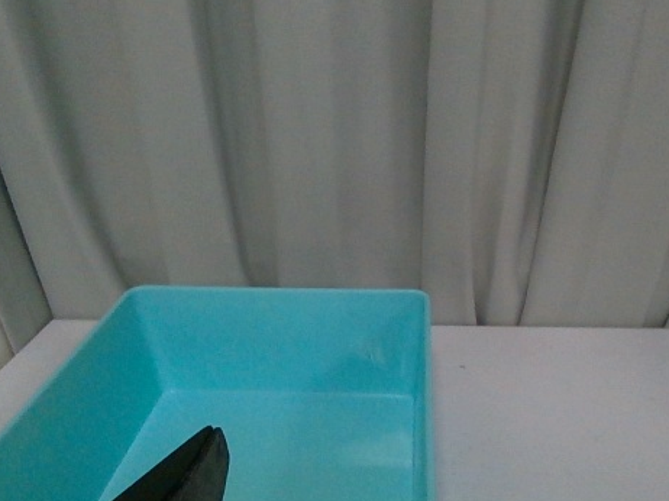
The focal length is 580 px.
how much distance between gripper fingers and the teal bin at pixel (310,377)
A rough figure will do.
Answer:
About 41 cm.
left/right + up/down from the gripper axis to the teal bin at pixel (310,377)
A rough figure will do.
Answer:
8 cm to the left; 23 cm down.
